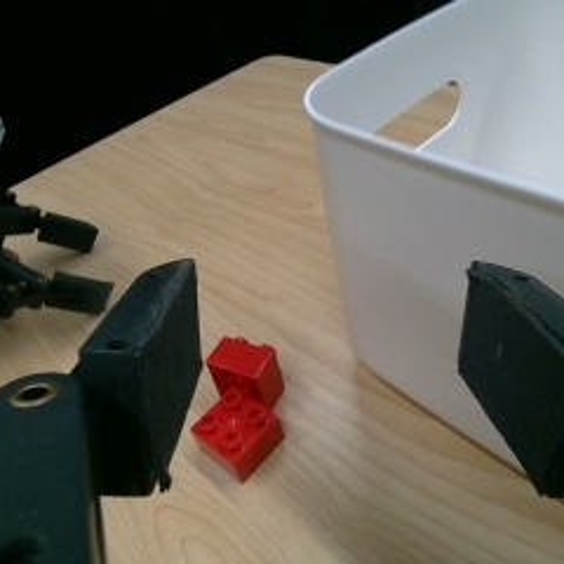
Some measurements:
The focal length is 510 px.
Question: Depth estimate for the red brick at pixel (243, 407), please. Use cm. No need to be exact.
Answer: Somewhere near 25 centimeters.

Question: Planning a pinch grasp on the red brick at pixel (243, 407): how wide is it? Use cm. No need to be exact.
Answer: I'd estimate 4 centimeters.

